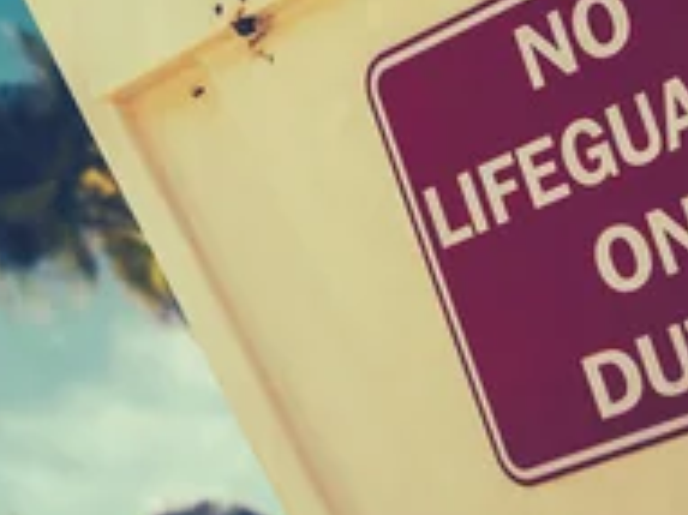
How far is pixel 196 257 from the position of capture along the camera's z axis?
1.78 meters

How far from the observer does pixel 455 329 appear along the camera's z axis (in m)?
1.66

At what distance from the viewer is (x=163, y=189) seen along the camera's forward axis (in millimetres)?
1792

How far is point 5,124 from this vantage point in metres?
10.4

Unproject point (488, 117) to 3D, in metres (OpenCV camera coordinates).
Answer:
(0.13, -0.13, 1.61)

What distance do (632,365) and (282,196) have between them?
367 millimetres

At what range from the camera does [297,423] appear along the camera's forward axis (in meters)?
1.77

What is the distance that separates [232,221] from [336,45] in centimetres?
22

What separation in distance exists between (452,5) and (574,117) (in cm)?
15

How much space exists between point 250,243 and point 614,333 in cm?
37

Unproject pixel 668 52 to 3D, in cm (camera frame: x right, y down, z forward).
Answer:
(27, -18, 153)

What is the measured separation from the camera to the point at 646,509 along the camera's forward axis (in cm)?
161

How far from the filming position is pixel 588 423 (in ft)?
5.32

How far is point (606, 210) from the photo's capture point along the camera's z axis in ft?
5.17

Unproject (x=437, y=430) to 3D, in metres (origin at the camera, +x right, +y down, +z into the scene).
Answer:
(0.09, 0.16, 1.70)

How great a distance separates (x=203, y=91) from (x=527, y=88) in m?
0.35

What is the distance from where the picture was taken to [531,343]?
163cm

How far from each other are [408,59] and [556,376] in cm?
32
